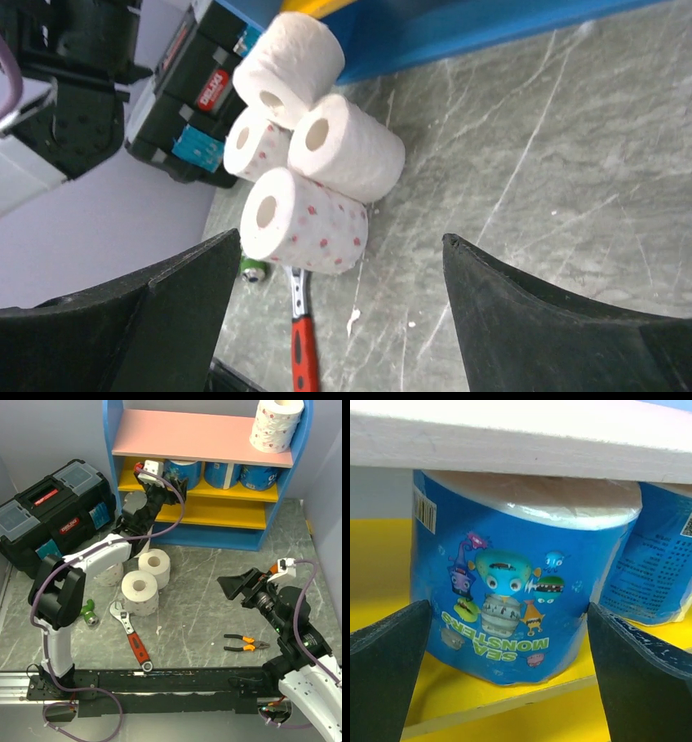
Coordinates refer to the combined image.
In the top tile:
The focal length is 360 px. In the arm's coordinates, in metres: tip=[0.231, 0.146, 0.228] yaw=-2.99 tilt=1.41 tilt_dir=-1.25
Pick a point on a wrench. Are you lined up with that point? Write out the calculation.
Wrench: pixel (304, 351)
Where the gripper would land if lowered straight down: (534, 304)
Offset right in the picture ≈ -0.273 m
Offset up in the picture ≈ -0.026 m
Picture right, in the arm's axes = (cos(yaw), sin(yaw)) = (cos(-2.99), sin(-2.99)) = (-0.989, -0.151)
Picture up, in the arm's axes = (-sin(yaw), cos(yaw)) = (0.151, -0.989)
Move = offset right × picture right + offset up × picture up = -0.273 × (-0.989, -0.151) + (-0.026) × (0.151, -0.989) = (0.266, 0.067) m
New position = tip + move = (0.231, 0.146) + (0.266, 0.067) = (0.497, 0.213) m
Distance to move = √(0.266² + 0.067²) = 0.274 m
Lined up (within 0.02 m)? 0.274 ≥ 0.02, so no
